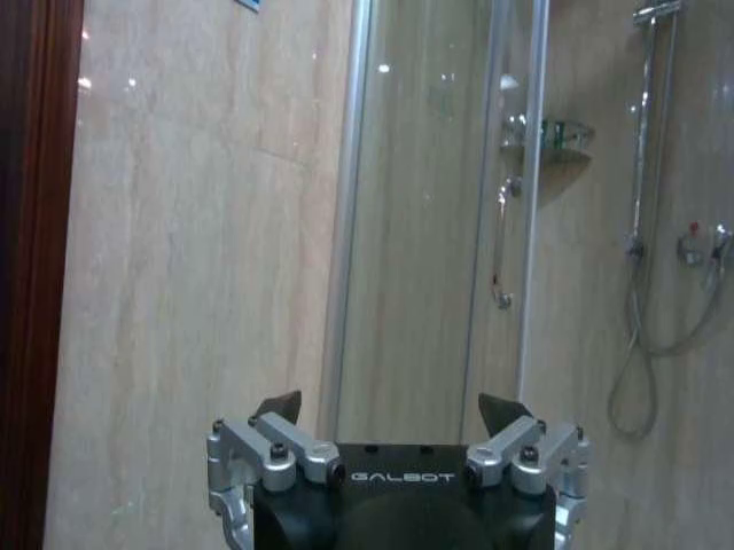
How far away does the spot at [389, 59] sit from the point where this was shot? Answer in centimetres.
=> about 82.1 centimetres
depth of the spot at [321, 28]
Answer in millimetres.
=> about 820 millimetres
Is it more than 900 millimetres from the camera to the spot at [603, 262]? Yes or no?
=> yes
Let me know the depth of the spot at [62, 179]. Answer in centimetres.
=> about 55.1 centimetres
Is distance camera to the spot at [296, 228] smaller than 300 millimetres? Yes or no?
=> no
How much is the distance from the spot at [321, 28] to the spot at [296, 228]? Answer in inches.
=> about 13.3 inches
